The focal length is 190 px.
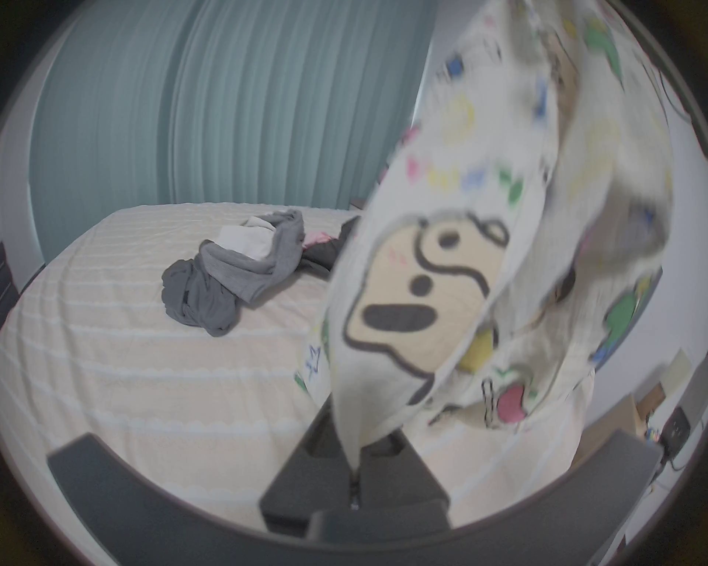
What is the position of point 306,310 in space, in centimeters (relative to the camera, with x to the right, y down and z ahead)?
(-9.1, 5.3, 36.5)

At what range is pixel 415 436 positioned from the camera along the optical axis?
202 millimetres

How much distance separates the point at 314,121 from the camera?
1.015m

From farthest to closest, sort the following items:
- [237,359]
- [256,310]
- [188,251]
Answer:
[188,251], [256,310], [237,359]

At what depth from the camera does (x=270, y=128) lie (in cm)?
94.1

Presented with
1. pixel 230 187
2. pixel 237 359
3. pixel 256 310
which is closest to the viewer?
pixel 237 359

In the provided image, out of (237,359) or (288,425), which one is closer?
(288,425)

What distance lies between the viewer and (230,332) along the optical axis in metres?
0.278

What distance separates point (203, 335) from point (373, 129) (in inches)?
65.84

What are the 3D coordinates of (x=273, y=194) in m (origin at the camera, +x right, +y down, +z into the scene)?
(-0.552, -0.617, 1.196)

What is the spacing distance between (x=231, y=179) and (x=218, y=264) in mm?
1115

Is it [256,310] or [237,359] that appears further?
[256,310]

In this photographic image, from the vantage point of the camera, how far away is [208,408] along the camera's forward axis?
17.3 centimetres

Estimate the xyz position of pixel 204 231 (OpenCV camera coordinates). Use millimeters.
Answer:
(-528, -183, 562)

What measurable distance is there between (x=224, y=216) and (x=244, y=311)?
0.641 metres

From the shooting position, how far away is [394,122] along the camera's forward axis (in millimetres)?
1244

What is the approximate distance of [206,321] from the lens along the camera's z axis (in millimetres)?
254

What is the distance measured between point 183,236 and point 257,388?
0.602 m

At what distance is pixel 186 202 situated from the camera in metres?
0.951

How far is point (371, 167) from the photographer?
1.451m

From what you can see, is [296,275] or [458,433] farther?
[296,275]

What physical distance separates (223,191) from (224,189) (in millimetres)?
14

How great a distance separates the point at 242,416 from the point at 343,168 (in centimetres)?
151.9
